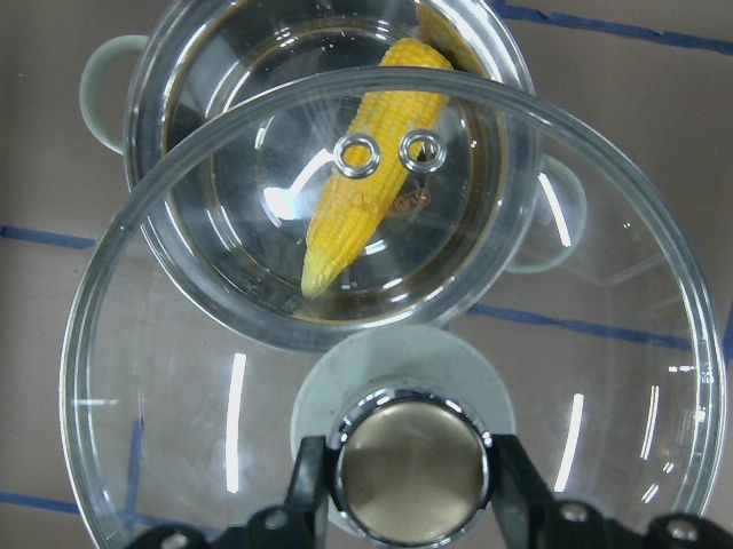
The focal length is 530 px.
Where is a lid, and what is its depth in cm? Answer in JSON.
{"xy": [584, 353], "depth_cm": 44.4}
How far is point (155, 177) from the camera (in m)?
0.19
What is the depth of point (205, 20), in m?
0.31
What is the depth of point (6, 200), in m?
0.45
